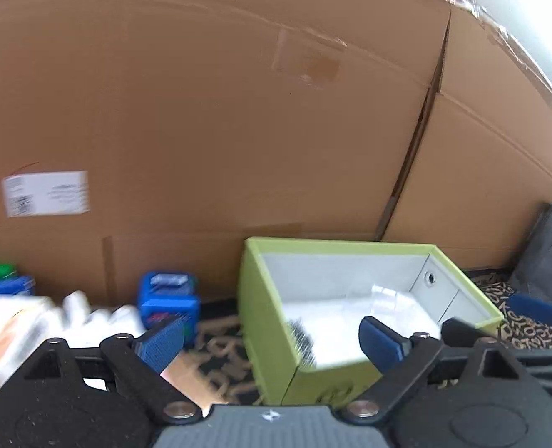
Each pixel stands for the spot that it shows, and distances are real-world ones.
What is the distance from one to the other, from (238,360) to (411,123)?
329 millimetres

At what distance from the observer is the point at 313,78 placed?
265 mm

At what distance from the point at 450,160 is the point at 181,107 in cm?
35.1

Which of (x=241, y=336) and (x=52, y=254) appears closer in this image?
(x=52, y=254)

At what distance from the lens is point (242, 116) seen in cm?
26.0

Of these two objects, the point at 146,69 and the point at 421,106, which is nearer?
the point at 146,69

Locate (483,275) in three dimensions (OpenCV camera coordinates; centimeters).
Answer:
(47.3, 11.0, 58.0)

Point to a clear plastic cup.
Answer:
(386, 300)

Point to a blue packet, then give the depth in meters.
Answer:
[169, 300], 0.260 meters

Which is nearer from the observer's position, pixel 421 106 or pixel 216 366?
pixel 216 366

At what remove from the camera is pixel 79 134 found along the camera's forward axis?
209 millimetres

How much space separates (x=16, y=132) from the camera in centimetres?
18.1

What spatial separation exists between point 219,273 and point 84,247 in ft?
0.48

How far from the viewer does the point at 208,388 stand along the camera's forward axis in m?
0.22

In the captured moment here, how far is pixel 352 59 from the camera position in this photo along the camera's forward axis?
0.27m

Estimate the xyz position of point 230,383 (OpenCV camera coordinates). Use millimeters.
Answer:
(-41, 145, 252)

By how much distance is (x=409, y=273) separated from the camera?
1.367 ft

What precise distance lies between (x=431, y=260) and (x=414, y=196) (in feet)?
0.33

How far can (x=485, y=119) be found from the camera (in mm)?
365

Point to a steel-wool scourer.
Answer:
(304, 344)

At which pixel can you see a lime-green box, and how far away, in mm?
[272, 321], 237 mm
